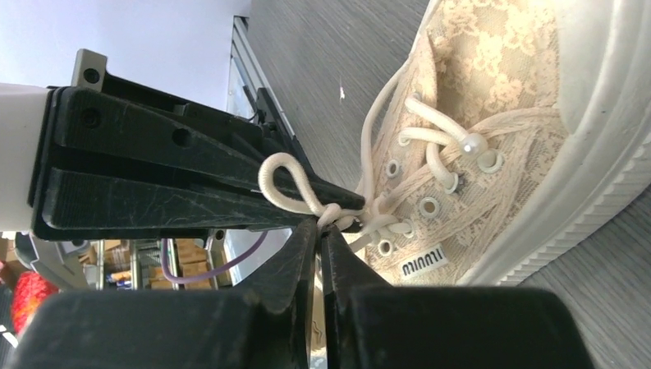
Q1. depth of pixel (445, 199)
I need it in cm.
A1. ~14.0 cm

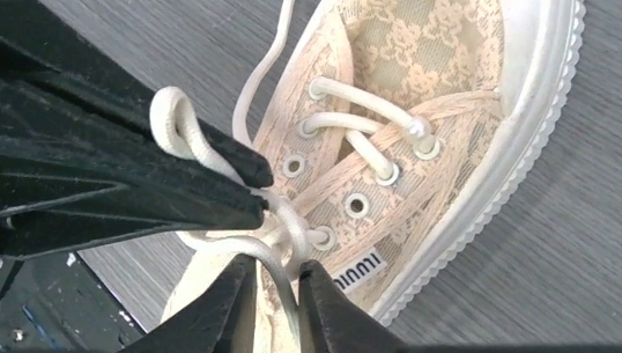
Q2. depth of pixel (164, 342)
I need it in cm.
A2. ~8.2 cm

